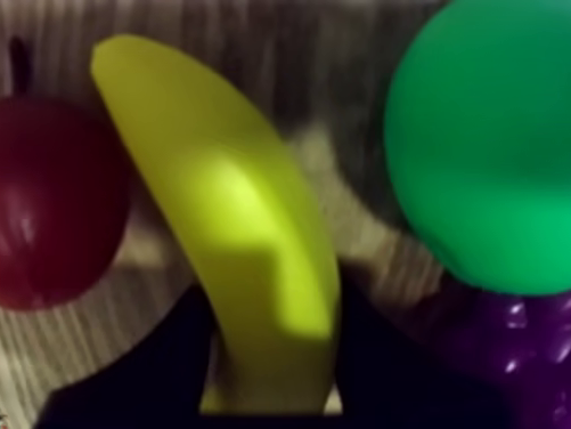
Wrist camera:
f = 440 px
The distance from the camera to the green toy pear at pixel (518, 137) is 6.6 cm.
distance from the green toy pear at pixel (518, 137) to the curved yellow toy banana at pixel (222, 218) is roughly 5.8 cm
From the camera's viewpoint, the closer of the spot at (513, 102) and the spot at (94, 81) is the spot at (513, 102).
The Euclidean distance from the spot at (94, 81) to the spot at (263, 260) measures 6.7 cm.
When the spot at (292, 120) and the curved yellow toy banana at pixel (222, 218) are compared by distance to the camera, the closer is the curved yellow toy banana at pixel (222, 218).
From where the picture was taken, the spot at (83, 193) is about 8.2 cm away.
